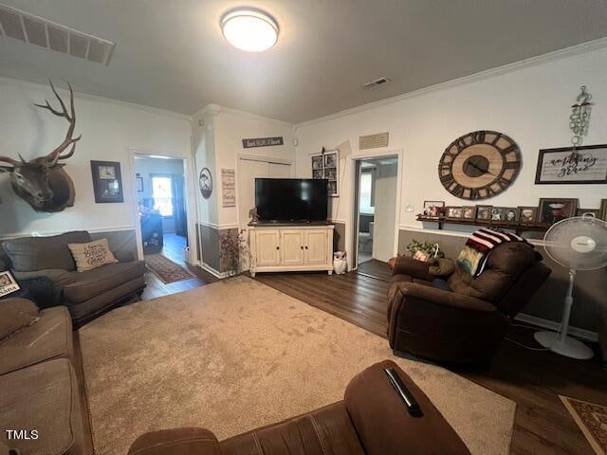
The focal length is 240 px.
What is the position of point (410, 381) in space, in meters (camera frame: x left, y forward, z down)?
(-0.43, 0.97, 0.63)

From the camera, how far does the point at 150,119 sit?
390 cm

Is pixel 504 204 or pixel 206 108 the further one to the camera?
pixel 206 108

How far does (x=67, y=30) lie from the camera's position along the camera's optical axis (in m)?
2.02

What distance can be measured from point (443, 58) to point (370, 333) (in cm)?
287

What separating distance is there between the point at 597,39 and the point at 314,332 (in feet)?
12.0

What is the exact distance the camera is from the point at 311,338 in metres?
2.30

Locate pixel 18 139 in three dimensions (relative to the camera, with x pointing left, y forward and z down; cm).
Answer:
(352, 296, -108)

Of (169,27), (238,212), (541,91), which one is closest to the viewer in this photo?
(169,27)

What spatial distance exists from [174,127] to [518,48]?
15.3ft

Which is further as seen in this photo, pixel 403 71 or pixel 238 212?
pixel 238 212

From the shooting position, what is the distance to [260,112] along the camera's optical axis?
4.02 meters

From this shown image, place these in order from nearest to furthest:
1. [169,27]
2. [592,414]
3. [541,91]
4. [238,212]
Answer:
[592,414] → [169,27] → [541,91] → [238,212]

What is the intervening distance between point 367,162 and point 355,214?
1255 millimetres

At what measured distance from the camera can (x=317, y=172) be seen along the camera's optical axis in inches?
179

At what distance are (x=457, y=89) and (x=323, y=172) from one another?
2.24m

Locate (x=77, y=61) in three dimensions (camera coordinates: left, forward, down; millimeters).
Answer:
(2354, 2492, -1732)

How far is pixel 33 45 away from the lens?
2.22 metres

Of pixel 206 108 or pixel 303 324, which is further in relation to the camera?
pixel 206 108

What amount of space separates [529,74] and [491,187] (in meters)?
1.16

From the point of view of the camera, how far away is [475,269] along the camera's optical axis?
2.13m

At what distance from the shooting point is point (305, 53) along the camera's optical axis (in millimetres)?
2342

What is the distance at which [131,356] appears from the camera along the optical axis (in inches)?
80.8
